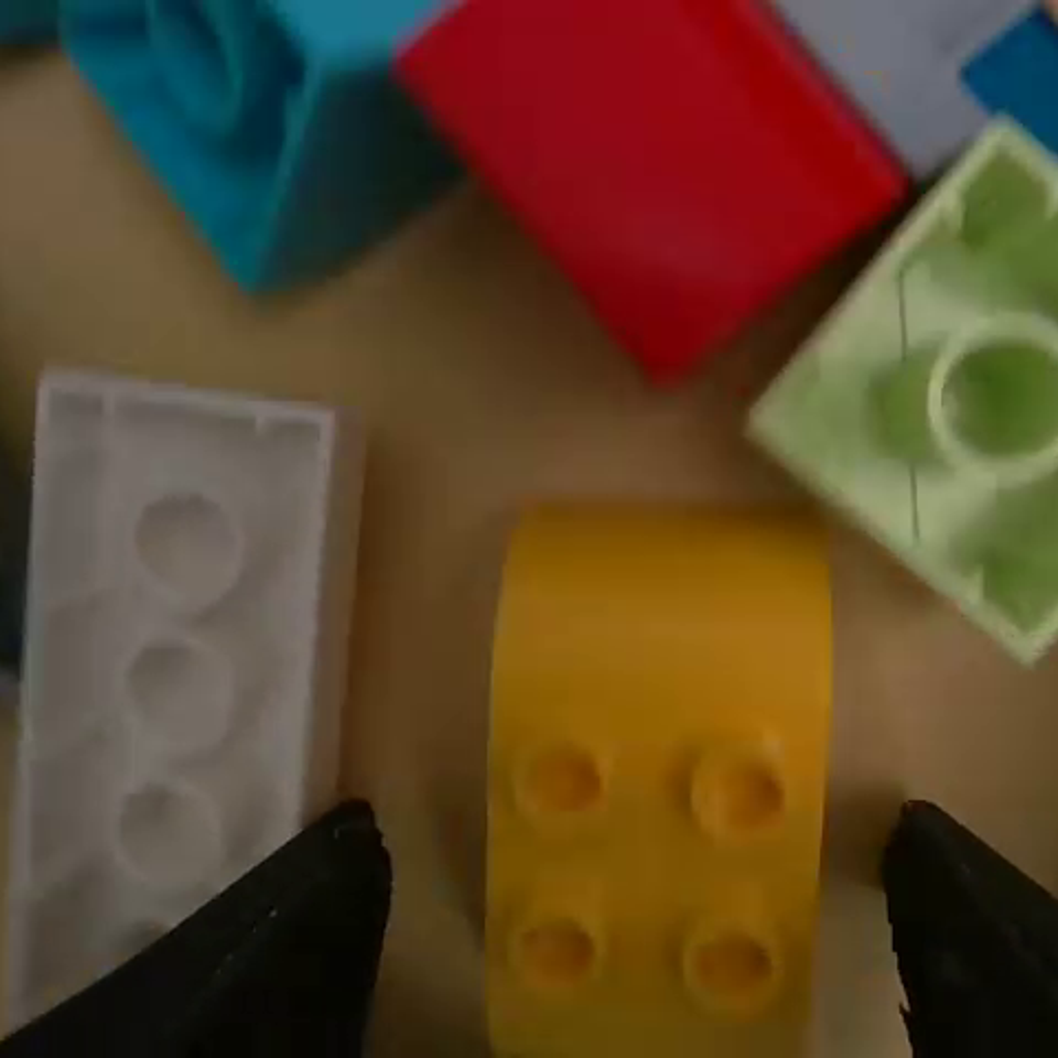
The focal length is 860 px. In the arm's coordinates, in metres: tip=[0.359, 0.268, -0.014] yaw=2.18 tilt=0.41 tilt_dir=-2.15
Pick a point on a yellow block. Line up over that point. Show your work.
Yellow block: pixel (664, 640)
Going straight down, the gripper lands at: (631, 849)
Gap right in the image ≈ 0.006 m
Gap up in the image ≈ 0.025 m
Image right, in the arm's axes = (cos(yaw), sin(yaw)) = (cos(2.18), sin(2.18)) = (-0.572, 0.820)
Image up, in the arm's axes = (-sin(yaw), cos(yaw)) = (-0.820, -0.572)
Move = gap right * image right + gap up * image up = 0.006 * (-0.572, 0.820) + 0.025 * (-0.820, -0.572) = (-0.024, -0.009) m
Target = tip + move = (0.359, 0.268) + (-0.024, -0.009) = (0.335, 0.259) m
Length of the move = sqrt((-0.024)^2 + (-0.009)^2) = 0.026 m
Lined up already (within 0.02 m)? 0.026 >= 0.02, so no
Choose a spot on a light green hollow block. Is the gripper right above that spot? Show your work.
Light green hollow block: pixel (1021, 386)
Going straight down, the gripper lands at: (631, 849)
Gap right in the image ≈ 0.037 m
Gap up in the image ≈ 0.048 m
Image right, in the arm's axes = (cos(yaw), sin(yaw)) = (cos(2.18), sin(2.18)) = (-0.572, 0.820)
Image up, in the arm's axes = (-sin(yaw), cos(yaw)) = (-0.820, -0.572)
Move = gap right * image right + gap up * image up = 0.037 * (-0.572, 0.820) + 0.048 * (-0.820, -0.572) = (-0.061, 0.003) m
Target = tip + move = (0.359, 0.268) + (-0.061, 0.003) = (0.298, 0.271) m
Length of the move = sqrt((-0.061)^2 + 0.003^2) = 0.061 m
Lined up (within 0.02 m)? 0.061 >= 0.02, so no
